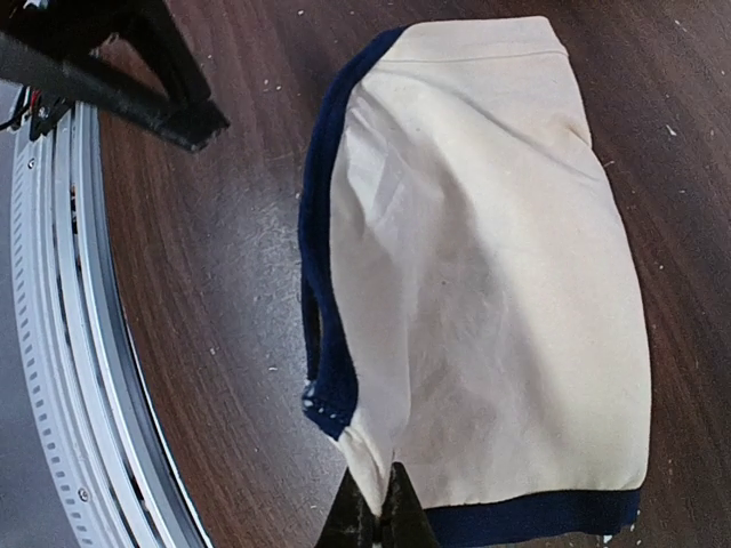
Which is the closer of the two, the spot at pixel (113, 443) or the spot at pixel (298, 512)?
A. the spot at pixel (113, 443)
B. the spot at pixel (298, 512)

B

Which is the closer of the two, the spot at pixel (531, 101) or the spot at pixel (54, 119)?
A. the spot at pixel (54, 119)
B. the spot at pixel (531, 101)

B

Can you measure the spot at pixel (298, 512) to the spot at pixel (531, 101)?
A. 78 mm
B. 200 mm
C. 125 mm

B

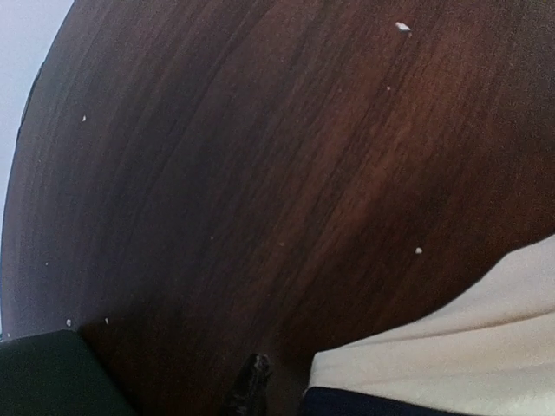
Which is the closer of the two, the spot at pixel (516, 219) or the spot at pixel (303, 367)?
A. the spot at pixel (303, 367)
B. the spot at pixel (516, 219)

B

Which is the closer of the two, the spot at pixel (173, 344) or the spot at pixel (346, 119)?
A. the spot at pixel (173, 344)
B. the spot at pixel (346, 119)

B

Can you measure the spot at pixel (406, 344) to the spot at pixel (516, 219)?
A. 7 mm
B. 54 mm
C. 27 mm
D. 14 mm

B

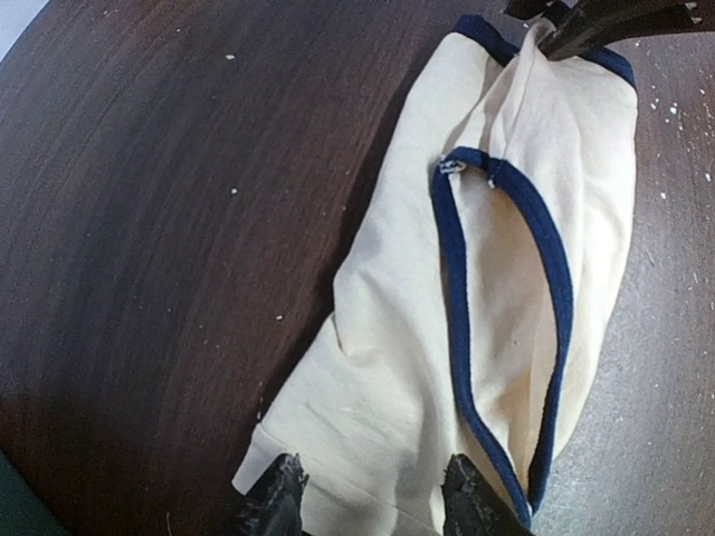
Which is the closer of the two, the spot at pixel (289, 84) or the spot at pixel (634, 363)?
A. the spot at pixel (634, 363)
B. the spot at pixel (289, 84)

A

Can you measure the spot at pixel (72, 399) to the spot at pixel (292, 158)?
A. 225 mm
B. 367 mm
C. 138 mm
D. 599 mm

C

